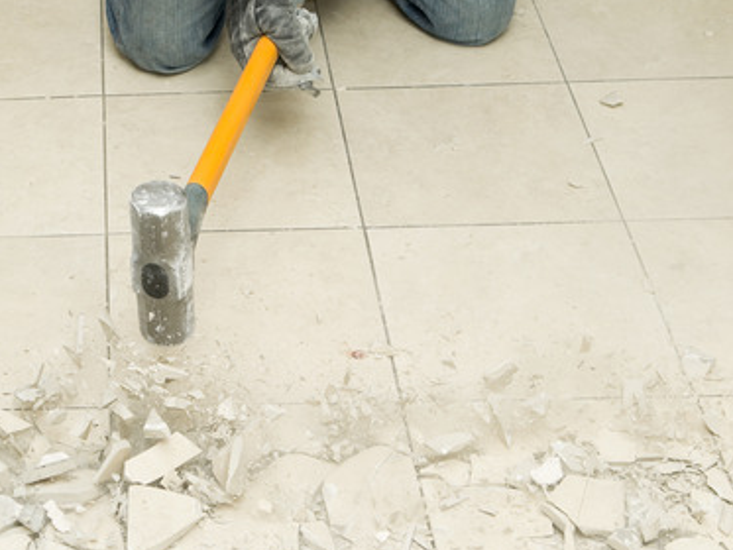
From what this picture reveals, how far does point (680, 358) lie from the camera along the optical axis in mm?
1903

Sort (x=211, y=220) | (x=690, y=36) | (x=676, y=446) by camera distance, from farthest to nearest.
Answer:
(x=690, y=36) → (x=211, y=220) → (x=676, y=446)

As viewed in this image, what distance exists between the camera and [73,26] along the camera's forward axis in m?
2.57

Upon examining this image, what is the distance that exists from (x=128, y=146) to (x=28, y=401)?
61 centimetres

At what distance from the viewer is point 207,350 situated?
6.13ft

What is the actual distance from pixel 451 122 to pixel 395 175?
0.18 meters

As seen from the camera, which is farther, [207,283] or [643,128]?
[643,128]

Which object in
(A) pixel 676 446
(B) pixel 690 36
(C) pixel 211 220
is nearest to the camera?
(A) pixel 676 446

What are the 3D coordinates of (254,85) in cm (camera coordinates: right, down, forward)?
(-15, -26, 202)

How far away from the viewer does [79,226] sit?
82.6 inches

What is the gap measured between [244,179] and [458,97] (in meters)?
0.42

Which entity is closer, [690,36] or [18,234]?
[18,234]

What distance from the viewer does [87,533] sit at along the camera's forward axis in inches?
64.2

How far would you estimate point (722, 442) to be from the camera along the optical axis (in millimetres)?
1778

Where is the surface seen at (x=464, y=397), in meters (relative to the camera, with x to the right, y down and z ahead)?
(0.12, 0.15, 1.83)

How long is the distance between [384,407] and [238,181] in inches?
21.6

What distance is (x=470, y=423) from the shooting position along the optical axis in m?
1.79

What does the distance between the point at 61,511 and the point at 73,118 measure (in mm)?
867

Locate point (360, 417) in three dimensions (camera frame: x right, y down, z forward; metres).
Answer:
(-0.01, 0.17, 1.79)

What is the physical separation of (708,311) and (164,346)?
73cm

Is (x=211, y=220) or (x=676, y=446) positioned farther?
(x=211, y=220)

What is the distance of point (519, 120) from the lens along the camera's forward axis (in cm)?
237

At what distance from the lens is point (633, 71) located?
251 centimetres
